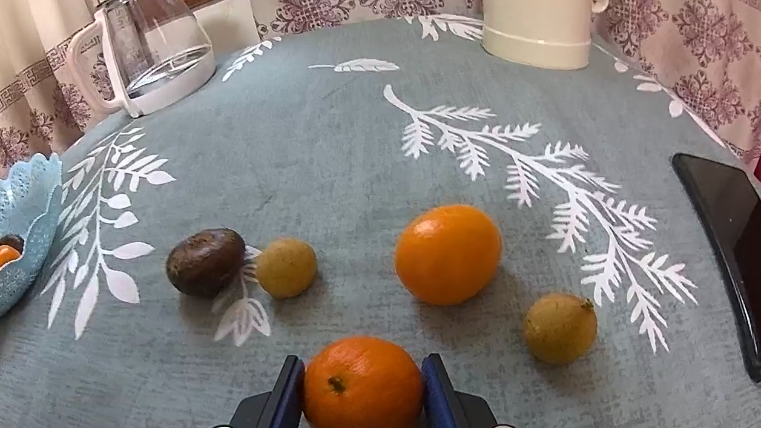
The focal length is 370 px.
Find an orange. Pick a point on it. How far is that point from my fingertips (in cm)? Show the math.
Where the fingertips would meet: at (366, 372), depth ≈ 12.9 cm
Orange: at (364, 390), depth ≈ 9.7 cm
Ahead = object depth − fingertip depth = 9.7 − 12.9 = -3.2 cm
Right of the fingertips ≈ -0.1 cm
Down from the fingertips ≈ -0.4 cm
Total distance = √(ahead² + right² + down²) = √((-3.2)² + (-0.1)² + (-0.4)²) = 3.2 cm
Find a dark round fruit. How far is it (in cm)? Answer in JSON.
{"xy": [206, 262], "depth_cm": 16.5}
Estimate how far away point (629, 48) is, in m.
0.405
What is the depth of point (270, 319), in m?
0.162
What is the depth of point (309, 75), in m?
0.345
